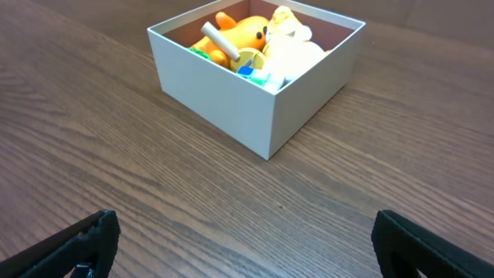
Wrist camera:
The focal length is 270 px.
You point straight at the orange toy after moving 3 mm to the right and 37 mm up.
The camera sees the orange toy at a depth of 377 mm.
